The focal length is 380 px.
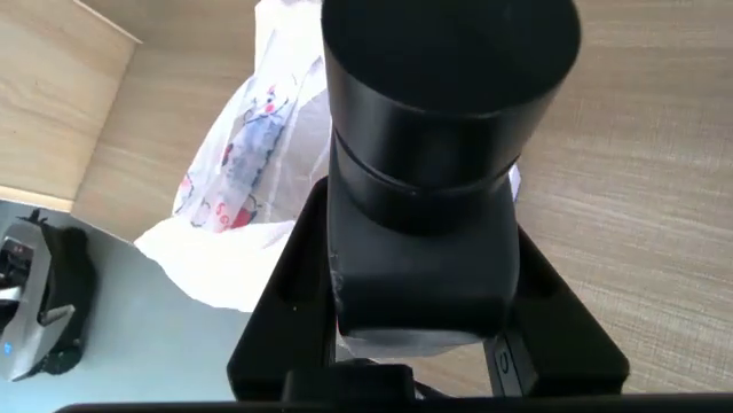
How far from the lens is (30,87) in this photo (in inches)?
21.74

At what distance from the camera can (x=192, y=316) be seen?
123.2cm

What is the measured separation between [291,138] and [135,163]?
241 mm

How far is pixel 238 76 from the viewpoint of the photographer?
1.572 ft

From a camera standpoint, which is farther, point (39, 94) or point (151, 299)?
point (151, 299)

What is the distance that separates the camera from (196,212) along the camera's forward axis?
1.503 feet

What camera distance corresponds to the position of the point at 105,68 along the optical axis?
614mm

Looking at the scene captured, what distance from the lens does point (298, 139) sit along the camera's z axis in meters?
0.484

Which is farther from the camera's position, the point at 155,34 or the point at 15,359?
the point at 15,359

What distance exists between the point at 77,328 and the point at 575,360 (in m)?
1.922

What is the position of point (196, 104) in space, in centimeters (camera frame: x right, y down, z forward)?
(-22.6, -13.4, 50.0)

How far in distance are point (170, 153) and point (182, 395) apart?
1.031m

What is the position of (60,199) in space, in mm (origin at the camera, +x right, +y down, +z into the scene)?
(-501, -8, 606)

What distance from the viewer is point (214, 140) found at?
0.467 meters

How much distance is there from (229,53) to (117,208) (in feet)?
0.900

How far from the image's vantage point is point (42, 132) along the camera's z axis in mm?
579

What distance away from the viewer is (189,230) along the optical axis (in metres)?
0.404

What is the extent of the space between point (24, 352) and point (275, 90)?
5.217 ft

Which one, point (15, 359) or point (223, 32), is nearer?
point (223, 32)

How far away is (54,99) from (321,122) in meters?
0.451

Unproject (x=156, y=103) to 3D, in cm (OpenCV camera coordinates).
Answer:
(-30.2, -14.7, 53.8)
